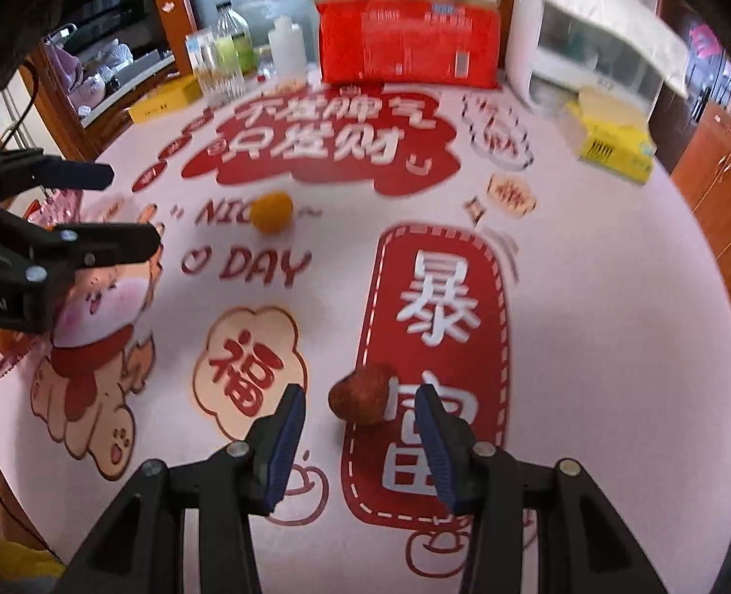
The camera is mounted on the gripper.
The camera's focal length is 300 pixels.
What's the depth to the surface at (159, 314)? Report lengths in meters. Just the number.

0.198

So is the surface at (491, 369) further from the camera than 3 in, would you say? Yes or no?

Yes

